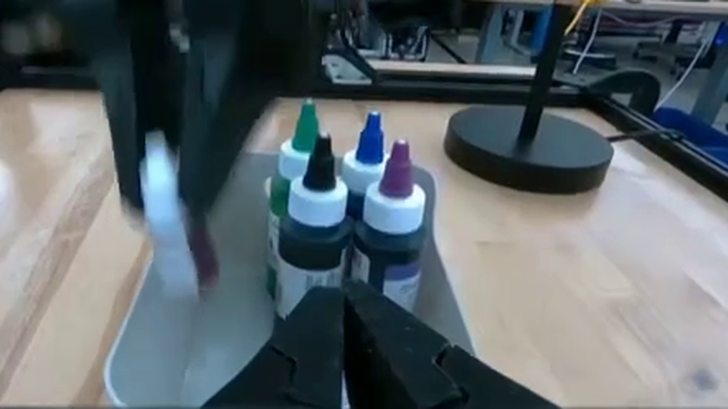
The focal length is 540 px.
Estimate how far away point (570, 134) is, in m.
0.523
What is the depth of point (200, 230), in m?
0.181
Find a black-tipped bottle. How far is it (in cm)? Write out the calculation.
Pixel: (316, 226)
Opposite edges: (282, 223), (350, 231)
Span in pixels = √((350 − 282)² + (231 − 223)²) = 68 px
Physical span ≈ 3.4 cm
Depth = focal length × physical span ÷ span in pixels = 540 × 3.4 ÷ 68 = 27.0 cm
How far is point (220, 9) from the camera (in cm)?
16.4
